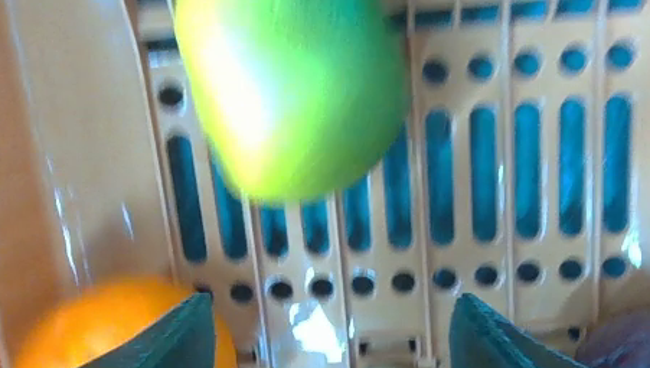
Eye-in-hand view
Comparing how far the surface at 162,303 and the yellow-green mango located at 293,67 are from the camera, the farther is the surface at 162,303.
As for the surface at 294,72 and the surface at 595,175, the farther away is the surface at 595,175.
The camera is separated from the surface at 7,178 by 0.217 m.
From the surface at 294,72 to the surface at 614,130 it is 0.128 m.
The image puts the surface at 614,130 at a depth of 0.220 m.
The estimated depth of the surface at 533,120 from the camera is 0.222 m.
